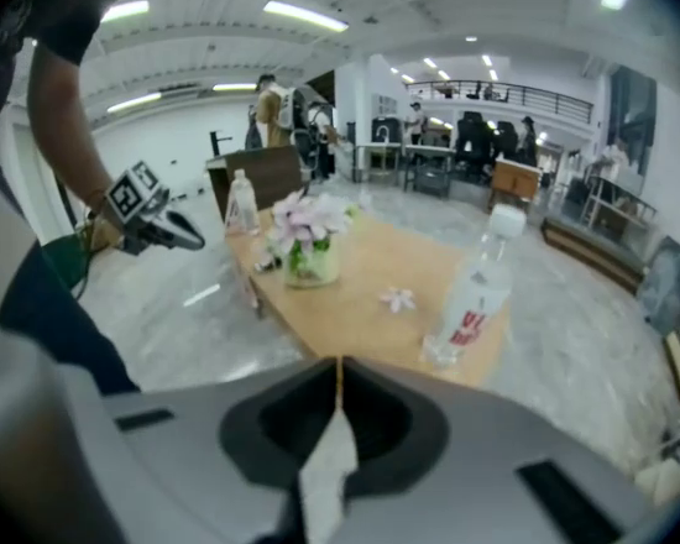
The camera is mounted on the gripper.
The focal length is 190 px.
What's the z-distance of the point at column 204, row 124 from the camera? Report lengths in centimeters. 370.3cm
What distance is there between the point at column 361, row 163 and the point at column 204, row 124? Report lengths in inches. 185.1in
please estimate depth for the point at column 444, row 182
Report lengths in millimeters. 2615mm
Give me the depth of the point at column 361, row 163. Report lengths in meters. 3.577m
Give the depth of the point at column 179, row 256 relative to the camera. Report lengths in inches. 59.8in
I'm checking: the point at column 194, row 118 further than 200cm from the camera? Yes
